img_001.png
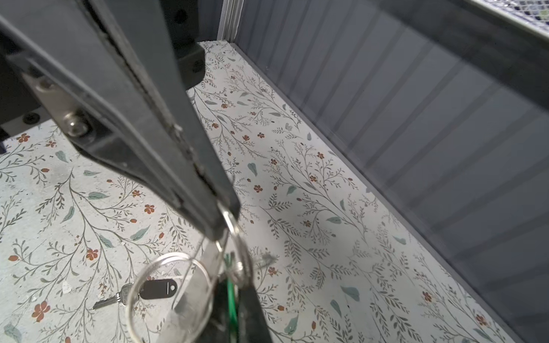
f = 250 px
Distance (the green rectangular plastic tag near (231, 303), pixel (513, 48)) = 522mm.
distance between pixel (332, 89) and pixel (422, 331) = 464mm.
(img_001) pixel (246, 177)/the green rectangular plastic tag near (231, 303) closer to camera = The green rectangular plastic tag near (231, 303).
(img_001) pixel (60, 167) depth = 369mm.
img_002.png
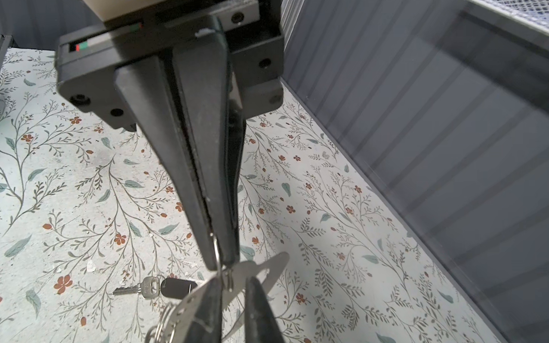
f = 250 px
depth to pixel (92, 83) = 92mm.
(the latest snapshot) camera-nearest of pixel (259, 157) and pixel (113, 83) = Pixel (113, 83).
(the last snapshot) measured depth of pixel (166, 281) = 318mm.
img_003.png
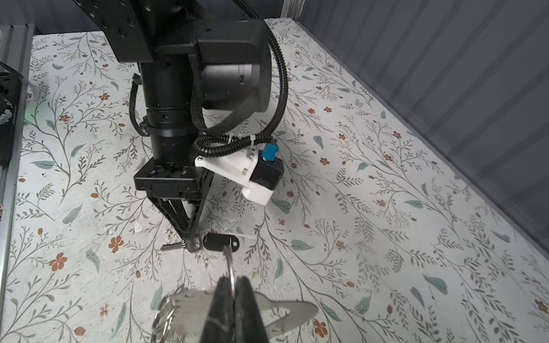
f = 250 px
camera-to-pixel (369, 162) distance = 500mm.
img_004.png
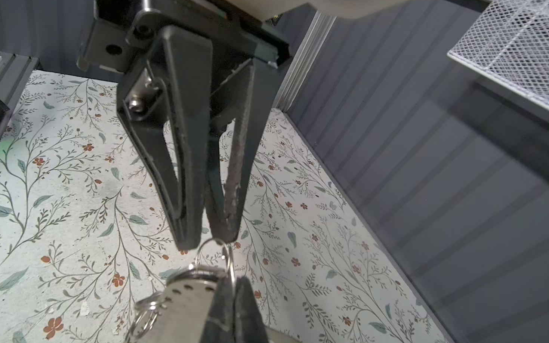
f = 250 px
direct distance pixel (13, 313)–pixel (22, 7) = 586mm.
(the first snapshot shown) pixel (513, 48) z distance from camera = 408mm.
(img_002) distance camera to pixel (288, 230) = 451mm.
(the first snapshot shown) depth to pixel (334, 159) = 621mm.
